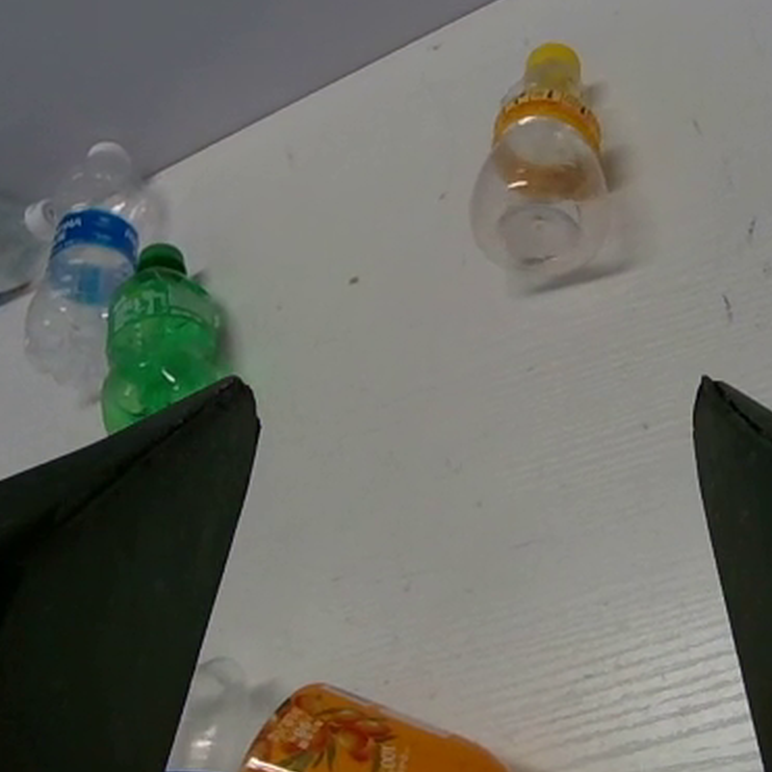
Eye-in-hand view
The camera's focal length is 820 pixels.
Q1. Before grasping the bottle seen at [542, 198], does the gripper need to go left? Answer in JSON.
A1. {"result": false}

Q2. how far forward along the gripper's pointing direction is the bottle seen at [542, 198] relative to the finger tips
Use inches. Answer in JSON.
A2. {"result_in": 7.9}

